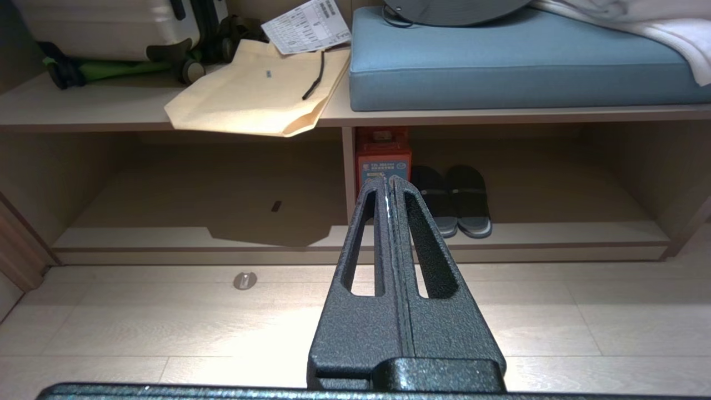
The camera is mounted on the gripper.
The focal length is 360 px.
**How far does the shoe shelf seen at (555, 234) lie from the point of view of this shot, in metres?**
around 0.915 metres

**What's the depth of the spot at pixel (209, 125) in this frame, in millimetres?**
around 643 millimetres

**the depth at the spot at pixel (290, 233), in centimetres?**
around 94.3 centimetres

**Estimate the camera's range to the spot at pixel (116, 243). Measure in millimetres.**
around 934 millimetres

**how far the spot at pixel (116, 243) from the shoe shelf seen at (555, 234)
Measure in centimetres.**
around 113.4 centimetres

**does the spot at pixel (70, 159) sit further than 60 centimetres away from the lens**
yep

